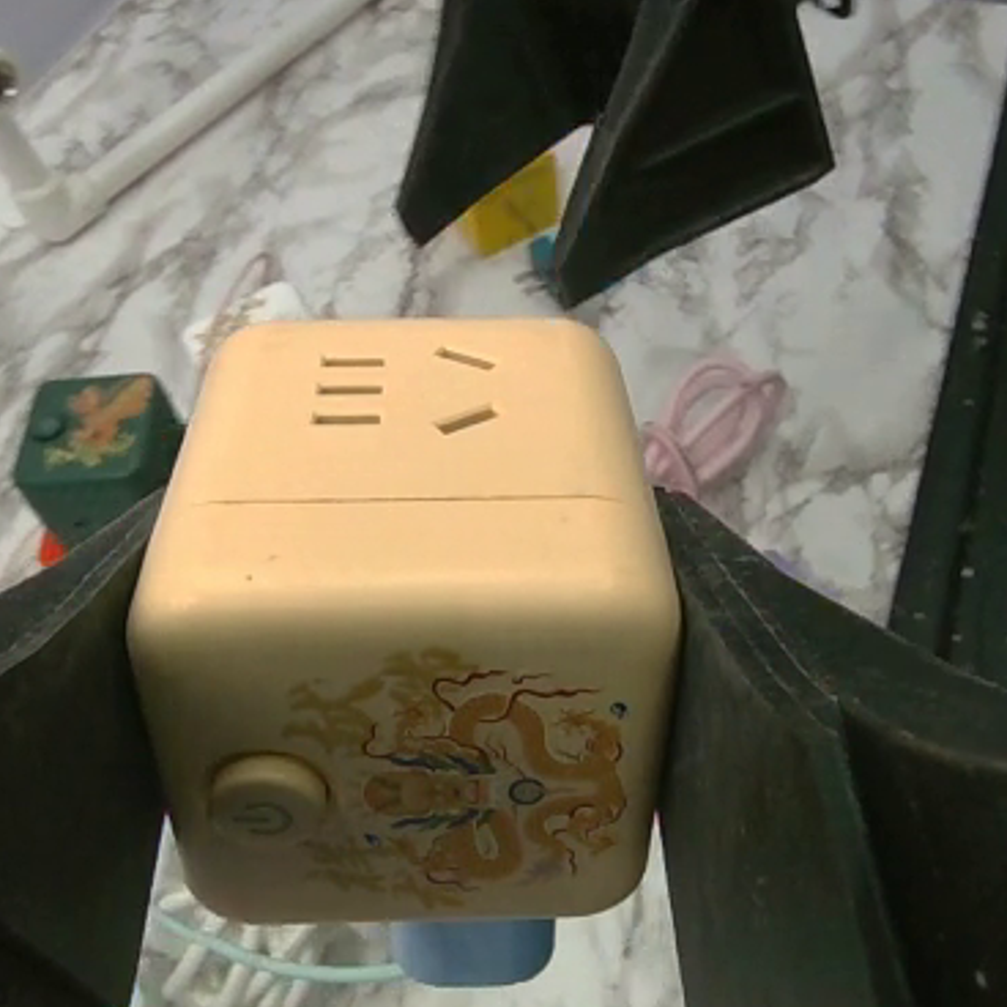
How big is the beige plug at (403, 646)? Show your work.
Physical span ≈ 7.3 cm
Endpoints: (398, 321), (408, 917)
Apparent span = √((408 - 398)² + (917 - 321)²) = 596 px
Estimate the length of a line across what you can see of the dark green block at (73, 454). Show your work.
Physical span ≈ 6.8 cm
Endpoints: (20, 490), (164, 396)
Apparent span = √((164 - 20)² + (490 - 396)²) = 172 px
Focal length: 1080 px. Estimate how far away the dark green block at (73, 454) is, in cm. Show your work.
Depth = focal length × physical span / apparent span = 1080 × 6.8 / 172 = 42.7 cm
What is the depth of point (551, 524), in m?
0.109
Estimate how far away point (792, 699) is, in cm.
8.1
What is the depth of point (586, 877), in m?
0.120
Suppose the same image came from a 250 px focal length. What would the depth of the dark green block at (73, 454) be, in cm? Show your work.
Depth = focal length × physical span / apparent span = 250 × 6.8 / 172 = 9.9 cm
